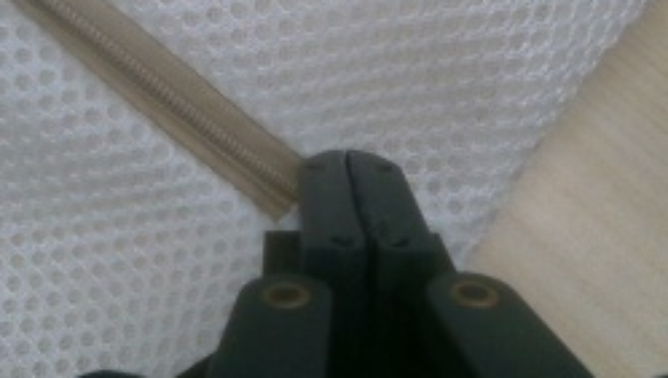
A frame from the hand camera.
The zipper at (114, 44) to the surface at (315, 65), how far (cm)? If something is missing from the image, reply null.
3.7 cm.
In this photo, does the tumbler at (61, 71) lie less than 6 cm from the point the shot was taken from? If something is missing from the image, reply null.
null
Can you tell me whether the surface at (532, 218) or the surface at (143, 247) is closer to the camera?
The surface at (143, 247).
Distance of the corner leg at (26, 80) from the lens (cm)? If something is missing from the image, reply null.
null
